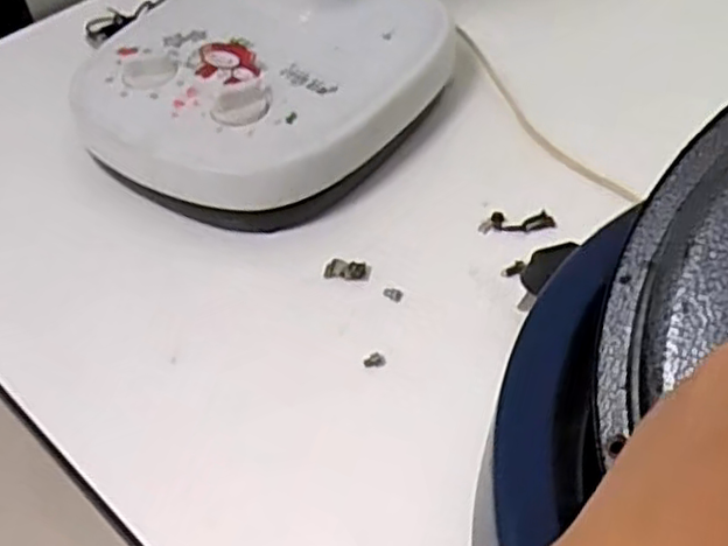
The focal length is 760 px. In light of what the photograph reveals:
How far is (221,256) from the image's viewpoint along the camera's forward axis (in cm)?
38.7

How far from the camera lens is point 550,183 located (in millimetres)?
432

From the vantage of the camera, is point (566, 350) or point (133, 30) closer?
point (566, 350)

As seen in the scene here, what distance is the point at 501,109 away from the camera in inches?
18.71

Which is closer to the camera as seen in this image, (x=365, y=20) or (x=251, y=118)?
(x=251, y=118)

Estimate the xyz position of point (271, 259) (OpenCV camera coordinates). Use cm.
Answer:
(-4.7, -0.7, 38.9)

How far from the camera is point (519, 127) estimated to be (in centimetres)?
46.6

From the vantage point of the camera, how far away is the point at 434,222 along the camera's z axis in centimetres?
41.0

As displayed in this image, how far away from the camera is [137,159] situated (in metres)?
0.389

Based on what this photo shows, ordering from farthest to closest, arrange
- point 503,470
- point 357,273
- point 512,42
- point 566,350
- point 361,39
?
point 512,42
point 361,39
point 357,273
point 566,350
point 503,470

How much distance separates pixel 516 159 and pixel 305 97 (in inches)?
5.10

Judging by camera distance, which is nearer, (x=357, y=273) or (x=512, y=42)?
(x=357, y=273)

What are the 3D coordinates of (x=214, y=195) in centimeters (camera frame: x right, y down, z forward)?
(-7.3, -3.8, 37.3)

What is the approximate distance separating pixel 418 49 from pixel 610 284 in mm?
224

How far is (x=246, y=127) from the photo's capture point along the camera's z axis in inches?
15.26

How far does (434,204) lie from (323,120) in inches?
3.01

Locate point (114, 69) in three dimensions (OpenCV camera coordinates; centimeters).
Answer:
(-13.9, -11.3, 42.2)

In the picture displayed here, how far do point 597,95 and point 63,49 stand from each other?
1.147 feet

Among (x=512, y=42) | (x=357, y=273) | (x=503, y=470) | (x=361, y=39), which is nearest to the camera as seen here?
(x=503, y=470)

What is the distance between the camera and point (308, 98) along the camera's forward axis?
15.90 inches

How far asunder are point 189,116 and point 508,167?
0.181 metres

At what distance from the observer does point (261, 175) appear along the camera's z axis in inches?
14.64

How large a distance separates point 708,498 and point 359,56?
0.336m
